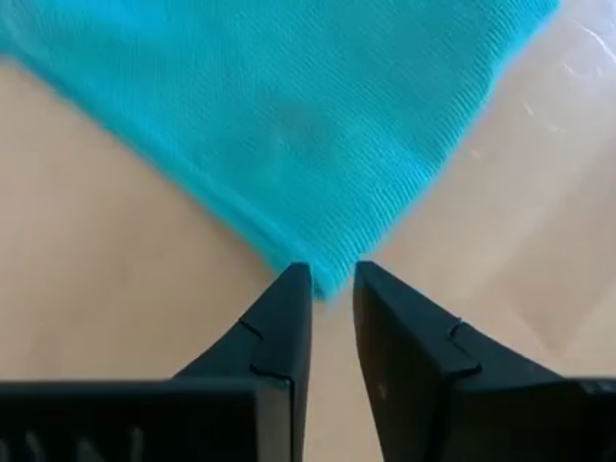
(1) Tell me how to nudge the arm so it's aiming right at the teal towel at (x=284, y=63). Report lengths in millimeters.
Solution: 10 to the left, 47 up
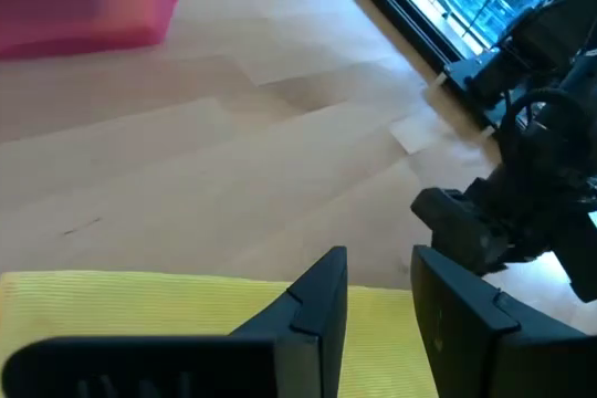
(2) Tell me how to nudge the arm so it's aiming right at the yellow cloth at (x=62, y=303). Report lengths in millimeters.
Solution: 169 to the left, 67 down
